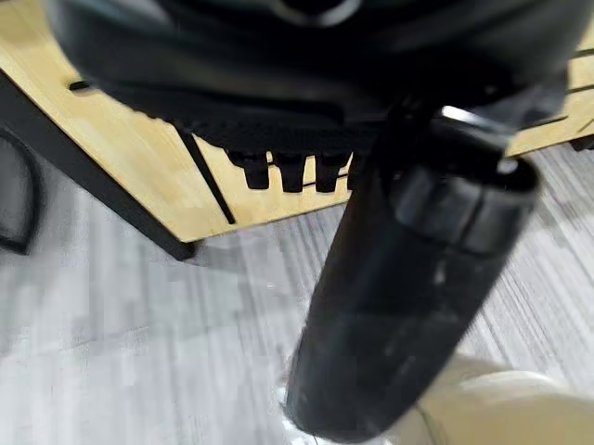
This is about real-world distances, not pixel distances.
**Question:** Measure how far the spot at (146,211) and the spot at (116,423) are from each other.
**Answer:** 0.451 m

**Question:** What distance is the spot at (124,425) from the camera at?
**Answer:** 0.578 m

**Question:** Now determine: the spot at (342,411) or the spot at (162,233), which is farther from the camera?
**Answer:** the spot at (162,233)

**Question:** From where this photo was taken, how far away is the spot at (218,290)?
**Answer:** 0.694 m

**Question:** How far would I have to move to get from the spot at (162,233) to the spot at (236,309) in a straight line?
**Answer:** 0.242 m

